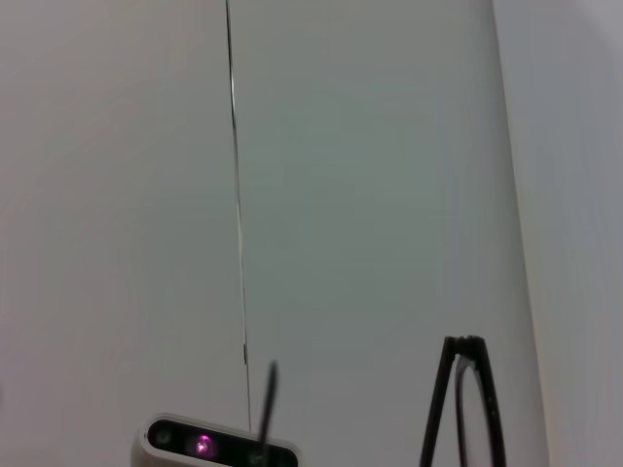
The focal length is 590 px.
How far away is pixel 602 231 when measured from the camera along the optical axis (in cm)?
68.1

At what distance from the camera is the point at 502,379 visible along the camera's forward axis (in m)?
0.781

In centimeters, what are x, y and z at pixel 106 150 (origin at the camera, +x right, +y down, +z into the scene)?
(-26.8, -10.7, 75.1)

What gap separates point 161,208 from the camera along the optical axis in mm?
748

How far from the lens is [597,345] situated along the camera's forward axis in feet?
2.265

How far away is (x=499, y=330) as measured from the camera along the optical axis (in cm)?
79.7

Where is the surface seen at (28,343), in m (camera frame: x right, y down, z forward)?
(-0.339, 0.128, 0.698)

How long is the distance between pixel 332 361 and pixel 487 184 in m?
0.338

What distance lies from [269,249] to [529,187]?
0.371 meters

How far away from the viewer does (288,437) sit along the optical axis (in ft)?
2.361

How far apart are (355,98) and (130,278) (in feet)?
1.275

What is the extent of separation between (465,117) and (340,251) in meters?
0.281

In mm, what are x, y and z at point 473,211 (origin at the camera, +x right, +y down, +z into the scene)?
(218, -33, 830)

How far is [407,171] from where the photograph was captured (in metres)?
0.817

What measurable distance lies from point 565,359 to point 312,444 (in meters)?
0.332

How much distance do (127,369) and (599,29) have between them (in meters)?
0.681

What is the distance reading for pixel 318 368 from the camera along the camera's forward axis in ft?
2.434

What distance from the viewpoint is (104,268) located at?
2.386 feet
